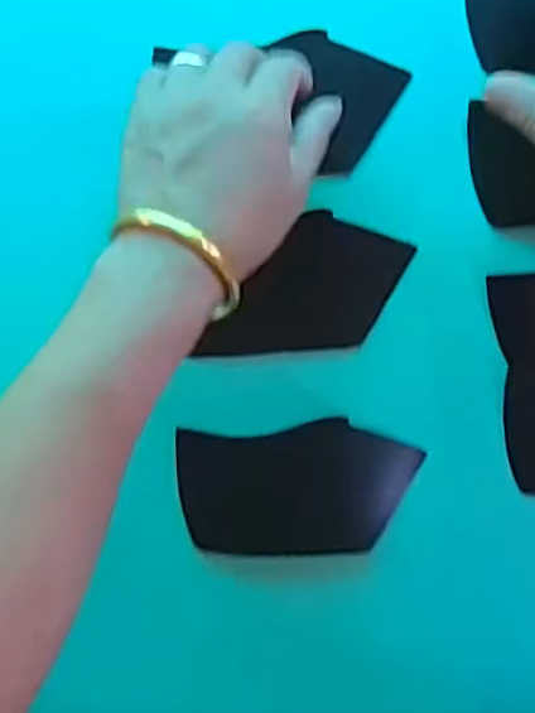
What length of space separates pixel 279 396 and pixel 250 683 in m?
0.156

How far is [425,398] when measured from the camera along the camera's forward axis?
1.472 feet

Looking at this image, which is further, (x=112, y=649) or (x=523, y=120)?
(x=112, y=649)

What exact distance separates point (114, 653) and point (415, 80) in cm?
33.9

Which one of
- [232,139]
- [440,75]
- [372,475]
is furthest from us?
[372,475]

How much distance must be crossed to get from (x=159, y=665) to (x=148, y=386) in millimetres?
185

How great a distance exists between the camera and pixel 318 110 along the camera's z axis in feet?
1.232

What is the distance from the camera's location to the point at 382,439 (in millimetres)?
452

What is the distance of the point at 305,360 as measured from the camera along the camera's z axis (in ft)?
1.463

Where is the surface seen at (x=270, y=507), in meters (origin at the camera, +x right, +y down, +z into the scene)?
(0.002, 0.082, 0.464)

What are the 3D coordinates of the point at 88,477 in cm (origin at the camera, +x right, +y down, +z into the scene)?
(-7.1, 4.7, 33.1)

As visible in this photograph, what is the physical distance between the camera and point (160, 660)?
1.476 ft

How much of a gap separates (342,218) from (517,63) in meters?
0.124

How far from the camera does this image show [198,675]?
45.8cm

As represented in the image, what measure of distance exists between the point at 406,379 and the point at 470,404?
3.8 cm

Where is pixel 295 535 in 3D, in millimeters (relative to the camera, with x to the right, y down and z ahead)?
(16, 98, 467)

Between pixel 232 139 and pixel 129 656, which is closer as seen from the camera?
pixel 232 139

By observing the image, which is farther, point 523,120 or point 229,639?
point 229,639

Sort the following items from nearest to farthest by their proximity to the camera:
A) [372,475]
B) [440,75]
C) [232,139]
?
1. [232,139]
2. [440,75]
3. [372,475]

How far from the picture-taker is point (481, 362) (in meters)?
0.444

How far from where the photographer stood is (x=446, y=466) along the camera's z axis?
459 mm

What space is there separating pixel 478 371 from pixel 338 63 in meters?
0.184

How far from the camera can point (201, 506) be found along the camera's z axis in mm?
468
